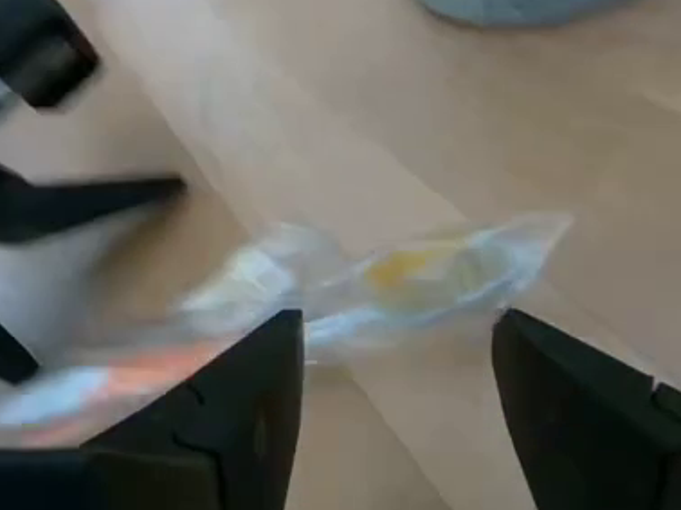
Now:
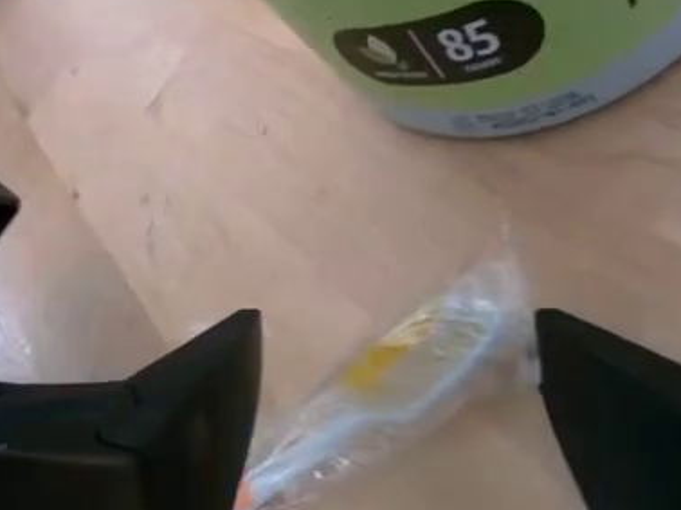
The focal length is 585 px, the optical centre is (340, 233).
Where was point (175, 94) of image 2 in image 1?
out of view
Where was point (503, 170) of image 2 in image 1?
[516, 51]
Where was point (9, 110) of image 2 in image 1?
[79, 8]
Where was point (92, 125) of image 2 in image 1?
[160, 20]
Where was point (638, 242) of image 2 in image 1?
[612, 99]
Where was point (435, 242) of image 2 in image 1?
[451, 102]
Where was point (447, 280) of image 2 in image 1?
[457, 128]
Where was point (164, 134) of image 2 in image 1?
[227, 26]
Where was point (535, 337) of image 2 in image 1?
on the gripper
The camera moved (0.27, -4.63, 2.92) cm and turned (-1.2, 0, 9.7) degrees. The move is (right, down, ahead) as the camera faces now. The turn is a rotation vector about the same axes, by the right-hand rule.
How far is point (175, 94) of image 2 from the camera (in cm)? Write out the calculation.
Same point in image 1: out of view, so can't triangulate
Depth ≈ 21.9 cm
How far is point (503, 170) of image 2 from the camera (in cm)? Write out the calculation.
Same point in image 1: (516, 51)
Lens distortion: small
Corrected for the turn = (516, 51) rotated by (1.2, 0, -9.7) degrees = (483, 10)
Disparity in y = 10 − 170 = -160 px
Pixels from centre = 10 − 233 = -223 px
Depth = (focal length × move down − pixels from centre × move ahead) ÷ disparity = (585 × (-4.63) − (-223) × 2.92) ÷ (-160) = (-2708.55 − (-651.16)) ÷ (-160) = -2057.39 ÷ (-160) = 12.9 cm
